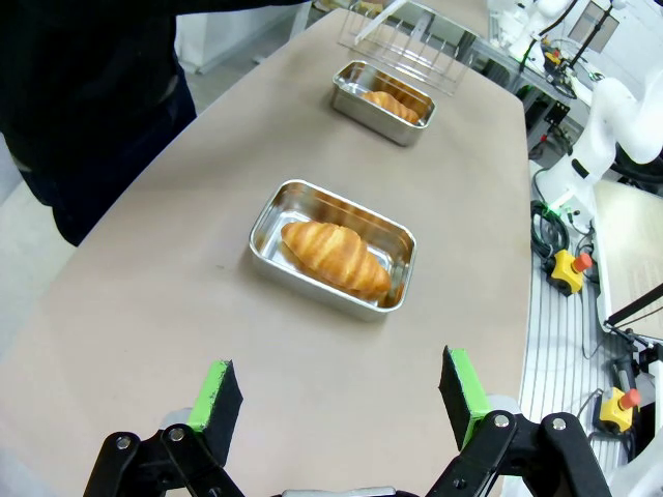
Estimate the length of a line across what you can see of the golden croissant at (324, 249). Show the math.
Actual size ≈ 14.9 cm
Edges: (282, 228), (390, 281)
Size in pixels = √((390 − 282)² + (281 − 228)²) = 120 px
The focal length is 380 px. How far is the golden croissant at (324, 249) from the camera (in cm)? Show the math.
Distance from the camera = focal length × actual size ÷ size in pixels = 380 × 14.9 ÷ 120 = 47.2 cm
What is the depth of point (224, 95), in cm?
59.1
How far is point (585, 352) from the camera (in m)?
0.716
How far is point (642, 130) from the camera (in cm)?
60.2
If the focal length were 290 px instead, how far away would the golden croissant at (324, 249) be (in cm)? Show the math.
Distance from the camera = focal length × actual size ÷ size in pixels = 290 × 14.9 ÷ 120 = 36.0 cm
